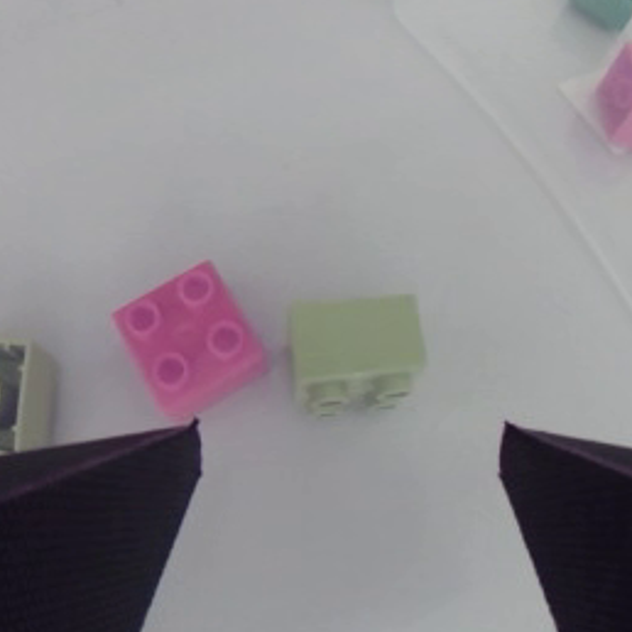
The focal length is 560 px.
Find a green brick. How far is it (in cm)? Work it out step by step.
Pixel: (356, 336)
Edges: (292, 361), (423, 350)
Apparent size = √((423 − 292)² + (361 − 350)²) = 131 px
Physical size ≈ 3.1 cm
Depth = focal length × physical size ÷ apparent size = 560 × 3.1 ÷ 131 = 13.3 cm
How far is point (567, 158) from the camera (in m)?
0.200
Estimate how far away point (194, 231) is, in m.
0.170
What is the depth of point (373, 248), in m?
0.175
